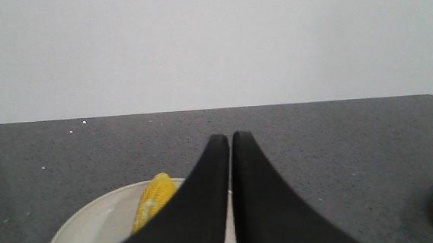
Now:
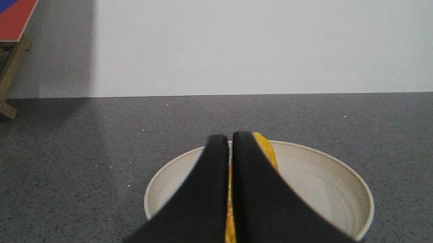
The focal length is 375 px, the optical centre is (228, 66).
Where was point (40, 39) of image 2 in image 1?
out of view
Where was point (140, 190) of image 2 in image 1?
out of view
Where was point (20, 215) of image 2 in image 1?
out of view
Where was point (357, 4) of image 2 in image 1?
[262, 22]
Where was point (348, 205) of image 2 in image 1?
out of view
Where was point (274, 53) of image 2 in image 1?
[184, 70]
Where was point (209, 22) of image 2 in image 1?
[115, 40]
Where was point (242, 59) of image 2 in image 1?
[152, 76]
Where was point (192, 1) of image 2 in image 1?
[96, 18]
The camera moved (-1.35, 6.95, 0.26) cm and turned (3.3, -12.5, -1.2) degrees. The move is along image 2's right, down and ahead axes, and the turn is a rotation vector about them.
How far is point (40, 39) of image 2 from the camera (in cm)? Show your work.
Same point in image 1: out of view, so can't triangulate
Estimated depth ≈ 68.1 cm
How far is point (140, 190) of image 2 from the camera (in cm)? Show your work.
Same point in image 1: out of view, so can't triangulate
Estimated depth ≈ 38.1 cm
